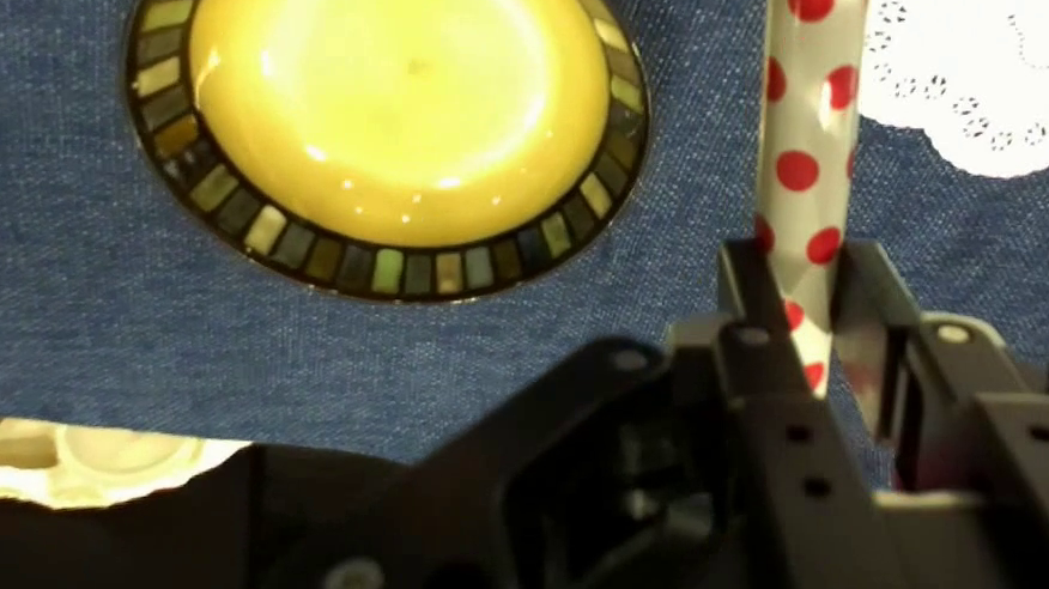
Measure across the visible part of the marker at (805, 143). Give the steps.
True size ≈ 1.7 cm
Edge pixels: (759, 140), (854, 148)
Apparent size = sqrt((854 - 759)^2 + (148 - 140)^2) = 95 px
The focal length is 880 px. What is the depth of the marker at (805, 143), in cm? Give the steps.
Distance = focal length * true size / apparent size = 880 * 1.7 / 95 = 15.7 cm
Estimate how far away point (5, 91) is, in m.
0.376
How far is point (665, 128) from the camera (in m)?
0.425
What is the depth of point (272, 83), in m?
0.363
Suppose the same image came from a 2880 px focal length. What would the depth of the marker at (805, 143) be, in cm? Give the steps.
Distance = focal length * true size / apparent size = 2880 * 1.7 / 95 = 51.5 cm
